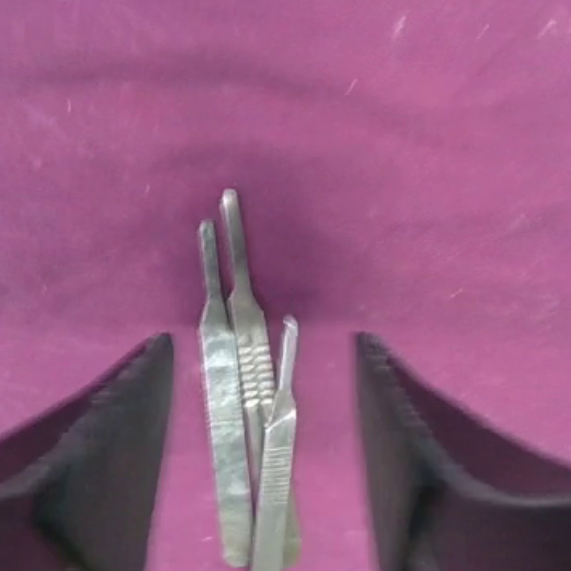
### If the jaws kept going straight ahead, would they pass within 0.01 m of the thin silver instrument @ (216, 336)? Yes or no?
No

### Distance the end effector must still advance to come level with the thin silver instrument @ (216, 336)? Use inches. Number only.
0.7

